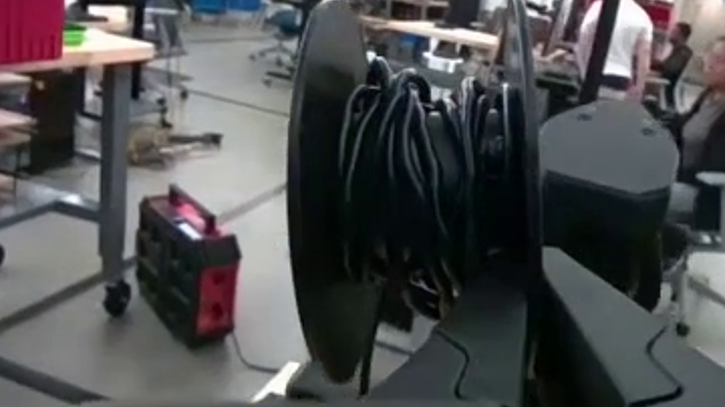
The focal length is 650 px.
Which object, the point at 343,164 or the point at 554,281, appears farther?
the point at 343,164

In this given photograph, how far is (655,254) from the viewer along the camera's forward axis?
22.7 cm

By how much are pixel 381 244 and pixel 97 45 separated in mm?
2121

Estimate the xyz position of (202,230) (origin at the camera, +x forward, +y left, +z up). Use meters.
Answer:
(2.363, 0.534, -0.089)

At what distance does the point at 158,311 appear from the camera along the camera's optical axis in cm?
255.4

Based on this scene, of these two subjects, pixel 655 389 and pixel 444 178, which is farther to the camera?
pixel 444 178

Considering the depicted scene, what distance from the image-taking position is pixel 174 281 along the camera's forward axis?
243.9 cm

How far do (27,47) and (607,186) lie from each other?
5.558 feet

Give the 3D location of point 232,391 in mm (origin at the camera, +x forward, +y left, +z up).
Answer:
(2203, 399, -595)

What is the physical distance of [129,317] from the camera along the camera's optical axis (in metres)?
2.549

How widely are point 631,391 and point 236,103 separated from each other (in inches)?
226.08

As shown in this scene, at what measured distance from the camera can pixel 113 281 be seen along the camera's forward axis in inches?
100.44

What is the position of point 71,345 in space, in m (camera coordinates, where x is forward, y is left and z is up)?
(2.343, 0.935, -0.460)

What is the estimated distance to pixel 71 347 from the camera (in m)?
2.331

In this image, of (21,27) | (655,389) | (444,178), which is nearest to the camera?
(655,389)

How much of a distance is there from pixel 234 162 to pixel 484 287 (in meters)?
4.324

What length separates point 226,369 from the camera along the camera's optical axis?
2.304 metres

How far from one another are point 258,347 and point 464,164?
2420 mm

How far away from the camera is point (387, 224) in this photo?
11.8 cm

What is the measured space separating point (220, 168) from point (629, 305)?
4.227 metres

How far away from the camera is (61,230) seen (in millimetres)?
3127

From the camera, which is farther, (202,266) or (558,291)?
(202,266)

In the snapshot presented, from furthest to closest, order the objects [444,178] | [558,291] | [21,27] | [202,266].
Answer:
[202,266] > [21,27] > [444,178] > [558,291]
